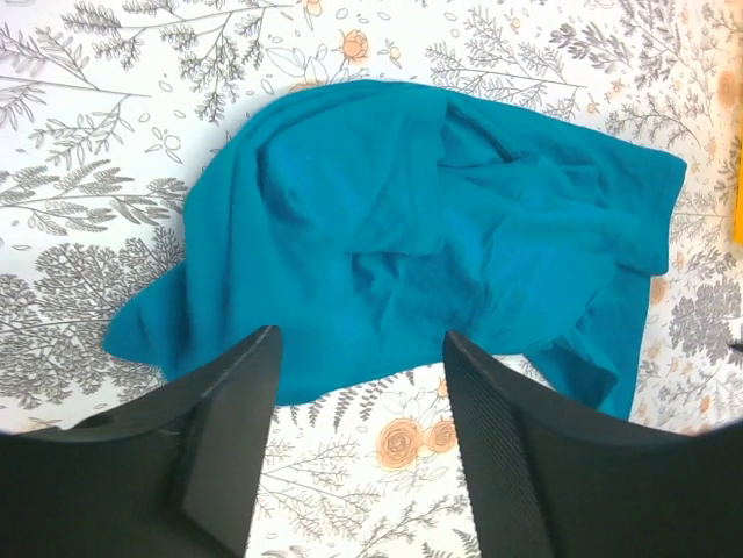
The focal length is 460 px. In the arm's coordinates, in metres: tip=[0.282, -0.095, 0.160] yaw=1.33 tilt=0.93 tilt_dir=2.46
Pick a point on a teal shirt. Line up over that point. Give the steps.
Teal shirt: pixel (375, 217)
Where the gripper would land: (259, 305)
Offset right in the picture ≈ 0.072 m
Offset up in the picture ≈ 0.050 m
Picture right, in the arm's axes = (cos(yaw), sin(yaw)) = (cos(1.33), sin(1.33)) = (0.238, 0.971)
Picture up, in the arm's axes = (-sin(yaw), cos(yaw)) = (-0.971, 0.238)
Move = offset right · picture right + offset up · picture up = 0.072 · (0.238, 0.971) + 0.050 · (-0.971, 0.238) = (-0.031, 0.082) m
Target = tip + move = (0.282, -0.095) + (-0.031, 0.082) = (0.251, -0.013) m
Length of the move = √((-0.031)² + 0.082²) = 0.088 m
Lined up before the move (within 0.02 m)? 0.088 ≥ 0.02, so no
